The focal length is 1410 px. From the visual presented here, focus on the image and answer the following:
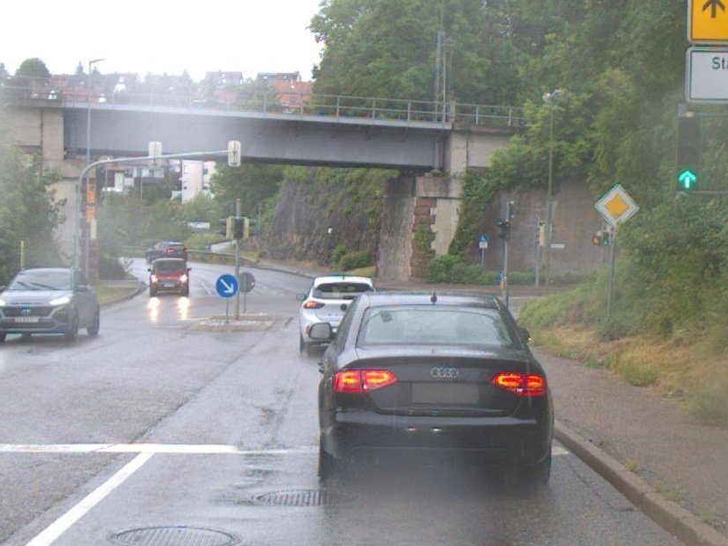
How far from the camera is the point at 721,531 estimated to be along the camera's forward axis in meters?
8.04

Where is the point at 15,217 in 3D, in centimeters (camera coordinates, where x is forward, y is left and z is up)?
(5859, 1438, 218)

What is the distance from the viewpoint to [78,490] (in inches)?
393

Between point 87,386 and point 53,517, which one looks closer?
point 53,517

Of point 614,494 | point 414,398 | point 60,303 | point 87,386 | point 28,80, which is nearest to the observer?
point 414,398

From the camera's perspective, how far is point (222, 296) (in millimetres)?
35550

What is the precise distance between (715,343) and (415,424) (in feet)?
35.7

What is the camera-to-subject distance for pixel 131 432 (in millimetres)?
13833

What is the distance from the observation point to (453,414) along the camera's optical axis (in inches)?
381

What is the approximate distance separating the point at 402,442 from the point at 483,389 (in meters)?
0.65

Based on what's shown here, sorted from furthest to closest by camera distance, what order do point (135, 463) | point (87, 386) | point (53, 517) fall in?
point (87, 386) → point (135, 463) → point (53, 517)

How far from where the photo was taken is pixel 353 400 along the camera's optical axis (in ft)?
32.0

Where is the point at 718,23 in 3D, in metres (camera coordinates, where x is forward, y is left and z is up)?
(15.93, -4.02, 2.70)

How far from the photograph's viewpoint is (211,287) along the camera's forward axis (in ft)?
117

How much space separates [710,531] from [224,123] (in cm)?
6705

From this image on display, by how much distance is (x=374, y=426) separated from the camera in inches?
379

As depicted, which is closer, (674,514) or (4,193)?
(674,514)

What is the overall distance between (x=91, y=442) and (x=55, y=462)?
5.20 ft

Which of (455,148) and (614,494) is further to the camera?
(455,148)

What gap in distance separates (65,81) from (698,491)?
64336mm

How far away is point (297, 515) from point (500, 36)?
27.9 feet

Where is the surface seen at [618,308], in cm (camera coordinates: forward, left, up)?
(2682, -485, -64)

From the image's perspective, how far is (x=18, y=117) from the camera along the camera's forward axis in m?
70.6
